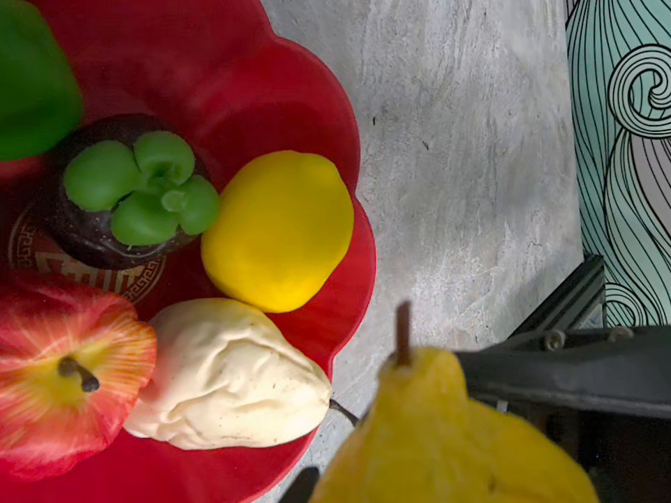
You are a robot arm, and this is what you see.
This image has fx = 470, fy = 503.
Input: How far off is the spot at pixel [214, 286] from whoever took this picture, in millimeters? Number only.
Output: 275
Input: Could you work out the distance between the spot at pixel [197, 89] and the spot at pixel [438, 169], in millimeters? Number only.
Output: 210
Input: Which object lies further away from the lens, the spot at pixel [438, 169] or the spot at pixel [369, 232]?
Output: spot at pixel [438, 169]
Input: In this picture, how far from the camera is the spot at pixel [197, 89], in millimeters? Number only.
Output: 253
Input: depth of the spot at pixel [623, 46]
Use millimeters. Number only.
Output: 542
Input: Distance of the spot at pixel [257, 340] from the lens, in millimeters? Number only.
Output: 226
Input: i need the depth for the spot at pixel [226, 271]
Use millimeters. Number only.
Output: 236
